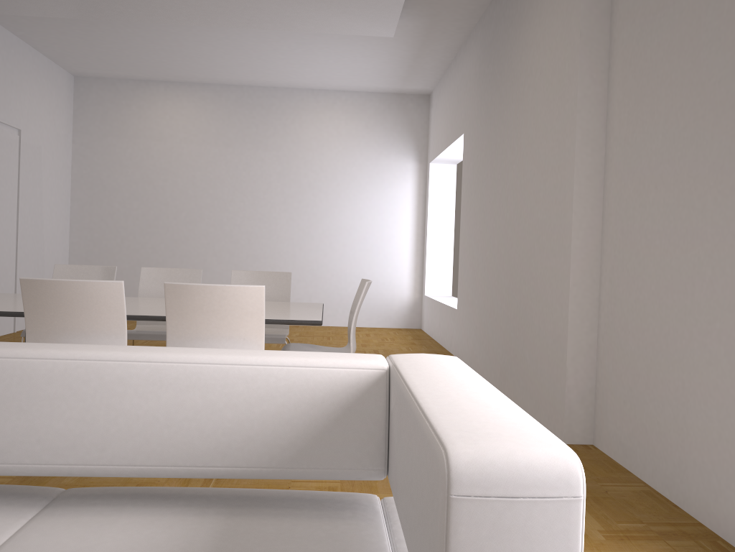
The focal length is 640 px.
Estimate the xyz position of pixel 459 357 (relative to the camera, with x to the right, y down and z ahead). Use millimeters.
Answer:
(985, 1012, 6793)

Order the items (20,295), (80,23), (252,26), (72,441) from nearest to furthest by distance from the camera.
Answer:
(72,441)
(20,295)
(252,26)
(80,23)

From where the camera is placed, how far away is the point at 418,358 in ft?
4.89

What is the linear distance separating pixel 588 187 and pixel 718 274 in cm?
125

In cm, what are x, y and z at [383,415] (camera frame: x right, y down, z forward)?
(4, 34, 140)

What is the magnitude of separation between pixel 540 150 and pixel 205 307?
2611 millimetres

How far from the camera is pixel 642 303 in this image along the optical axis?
329cm

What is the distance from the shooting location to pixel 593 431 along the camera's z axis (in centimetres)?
381

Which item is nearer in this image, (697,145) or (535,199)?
(697,145)

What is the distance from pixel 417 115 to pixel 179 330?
7.11 m

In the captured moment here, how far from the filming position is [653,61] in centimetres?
326

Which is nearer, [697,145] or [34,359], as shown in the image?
[34,359]

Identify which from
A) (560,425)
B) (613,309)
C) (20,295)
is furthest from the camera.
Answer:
(20,295)

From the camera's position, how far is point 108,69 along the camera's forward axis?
875cm

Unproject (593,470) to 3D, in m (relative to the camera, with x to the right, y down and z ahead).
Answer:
(1.19, 1.09, 3.35)

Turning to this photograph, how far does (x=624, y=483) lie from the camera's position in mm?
3170

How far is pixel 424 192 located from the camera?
9537mm

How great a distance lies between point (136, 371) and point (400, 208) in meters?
8.26

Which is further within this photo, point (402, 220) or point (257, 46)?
point (402, 220)

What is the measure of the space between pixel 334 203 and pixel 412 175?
1.23m

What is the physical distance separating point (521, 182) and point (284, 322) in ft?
7.58

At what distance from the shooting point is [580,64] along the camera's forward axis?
3.78m

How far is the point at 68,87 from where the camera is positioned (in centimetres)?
901
